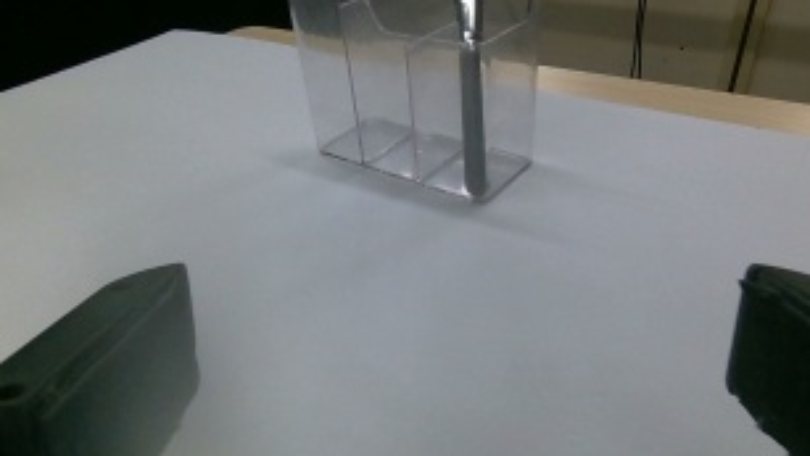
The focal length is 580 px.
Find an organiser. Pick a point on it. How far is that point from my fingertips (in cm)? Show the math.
Where the fingertips would meet: at (455, 279), depth ≈ 11.2 cm
Organiser: at (412, 77), depth ≈ 28.3 cm
Forward = object depth − fingertip depth = 28.3 − 11.2 = 17.1 cm
Right of the fingertips ≈ -0.8 cm
Down from the fingertips ≈ -9.0 cm
Straight-line distance = √(forward² + right² + down²) = √(17.1² + (-0.8)² + (-9.0)²) = 19.3 cm
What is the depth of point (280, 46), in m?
0.555
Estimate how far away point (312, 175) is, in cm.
34.6
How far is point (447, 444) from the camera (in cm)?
19.0
